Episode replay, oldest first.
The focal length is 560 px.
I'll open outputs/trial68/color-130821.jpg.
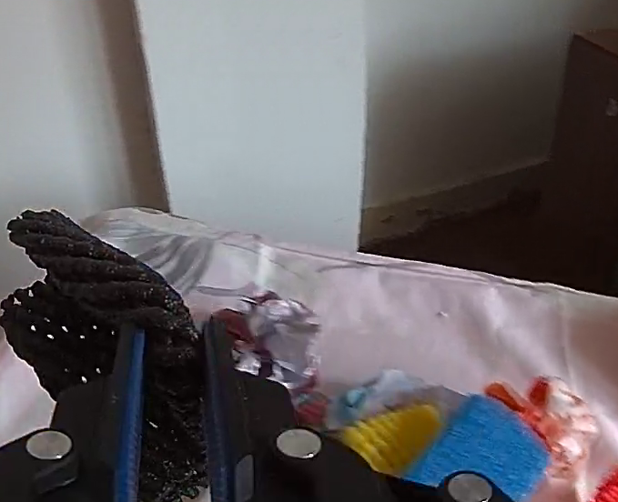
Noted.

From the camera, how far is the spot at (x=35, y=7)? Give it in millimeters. 568 millimetres.
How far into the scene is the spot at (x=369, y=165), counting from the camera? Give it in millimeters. 1089 millimetres.
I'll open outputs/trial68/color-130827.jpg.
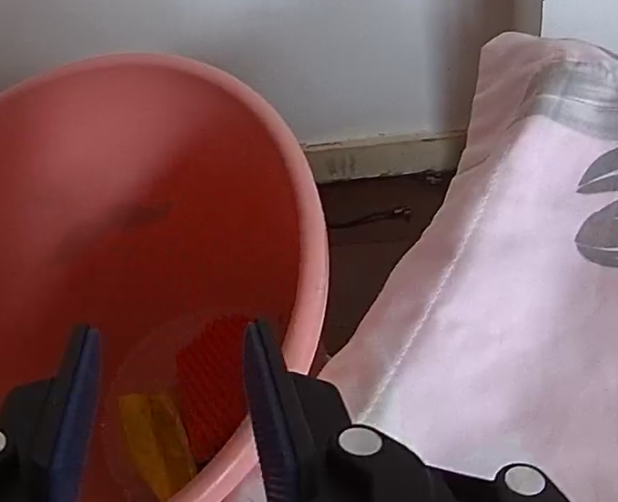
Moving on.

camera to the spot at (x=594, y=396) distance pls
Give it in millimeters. 164 millimetres.
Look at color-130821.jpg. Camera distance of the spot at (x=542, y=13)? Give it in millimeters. 1043 millimetres.
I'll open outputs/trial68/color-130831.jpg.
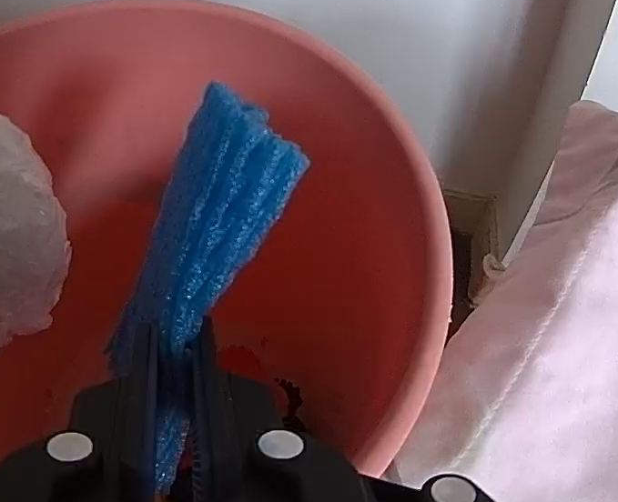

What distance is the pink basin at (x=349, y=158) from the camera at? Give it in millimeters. 197 millimetres.
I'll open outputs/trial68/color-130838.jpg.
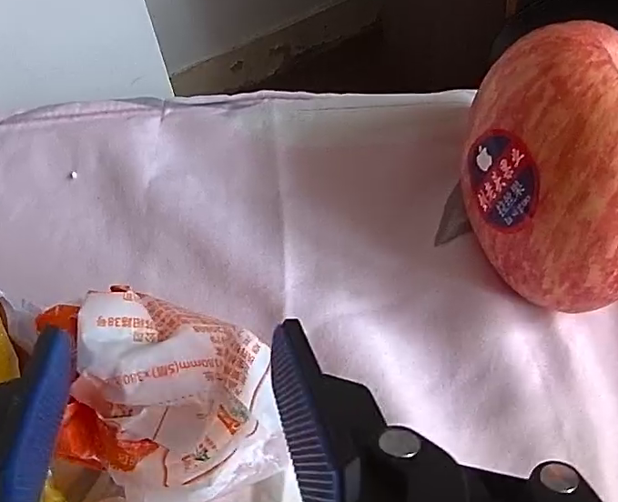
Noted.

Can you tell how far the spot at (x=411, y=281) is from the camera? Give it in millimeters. 174 millimetres.
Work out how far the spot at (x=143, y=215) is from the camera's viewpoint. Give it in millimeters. 193 millimetres.
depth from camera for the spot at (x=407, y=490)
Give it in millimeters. 75 millimetres.
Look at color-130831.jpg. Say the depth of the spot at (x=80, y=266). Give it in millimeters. 294 millimetres.
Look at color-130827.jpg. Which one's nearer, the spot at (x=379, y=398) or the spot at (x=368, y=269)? The spot at (x=379, y=398).
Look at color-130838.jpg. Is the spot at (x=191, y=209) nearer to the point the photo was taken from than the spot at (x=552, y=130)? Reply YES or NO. NO.
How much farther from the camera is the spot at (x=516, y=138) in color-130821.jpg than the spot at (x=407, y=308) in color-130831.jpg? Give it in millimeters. 1065 millimetres.
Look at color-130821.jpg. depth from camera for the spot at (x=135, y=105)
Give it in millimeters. 701 millimetres.
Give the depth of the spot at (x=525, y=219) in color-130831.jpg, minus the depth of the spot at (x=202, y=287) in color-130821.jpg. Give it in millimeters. 222 millimetres.
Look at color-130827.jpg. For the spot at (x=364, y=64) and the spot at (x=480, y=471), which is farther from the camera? The spot at (x=364, y=64).
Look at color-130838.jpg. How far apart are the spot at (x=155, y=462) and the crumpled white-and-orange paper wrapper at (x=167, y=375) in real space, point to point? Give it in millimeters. 22 millimetres.
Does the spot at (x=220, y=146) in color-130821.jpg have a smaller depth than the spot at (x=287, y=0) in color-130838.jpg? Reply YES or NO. YES.
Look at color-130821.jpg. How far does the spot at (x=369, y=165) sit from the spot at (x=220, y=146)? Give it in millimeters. 482 millimetres.
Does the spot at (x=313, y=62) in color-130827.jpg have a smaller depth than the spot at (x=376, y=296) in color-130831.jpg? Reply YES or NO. NO.
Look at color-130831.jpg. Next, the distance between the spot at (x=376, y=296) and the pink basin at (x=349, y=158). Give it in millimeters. 49 millimetres.
